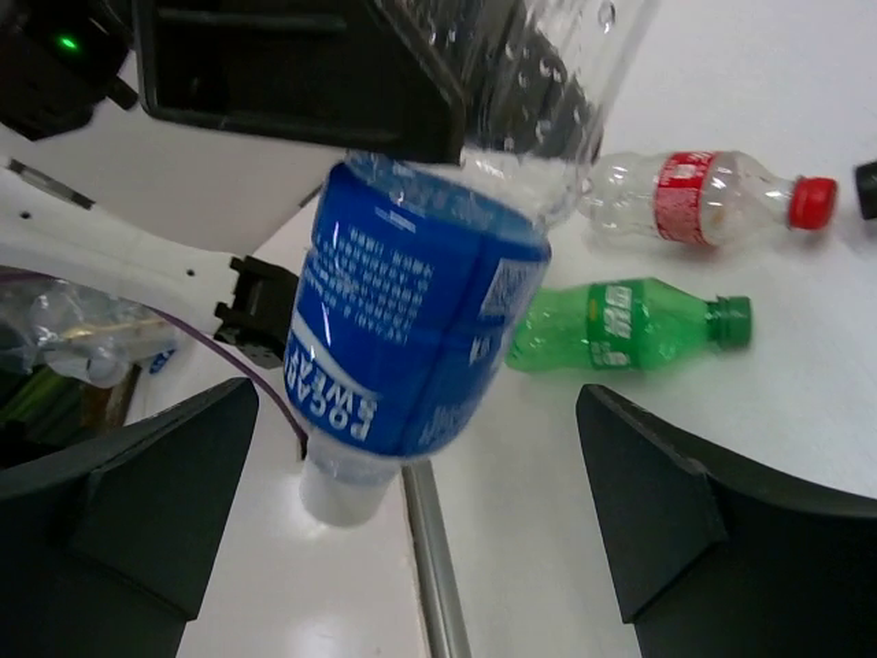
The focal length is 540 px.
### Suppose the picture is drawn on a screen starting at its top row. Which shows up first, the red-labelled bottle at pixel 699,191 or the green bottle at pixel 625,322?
the red-labelled bottle

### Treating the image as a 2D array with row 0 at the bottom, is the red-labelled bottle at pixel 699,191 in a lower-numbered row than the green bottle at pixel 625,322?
no

